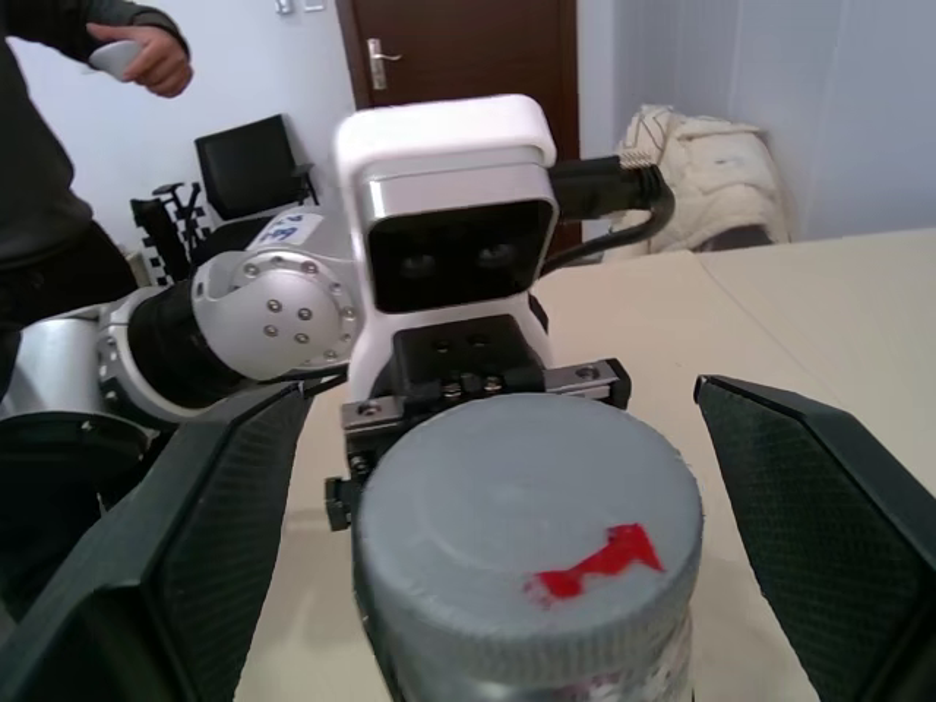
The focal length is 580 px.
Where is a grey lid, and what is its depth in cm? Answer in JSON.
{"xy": [528, 549], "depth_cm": 6.8}
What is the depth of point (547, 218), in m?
0.126
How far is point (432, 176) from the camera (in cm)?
11.6
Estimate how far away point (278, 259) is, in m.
0.217
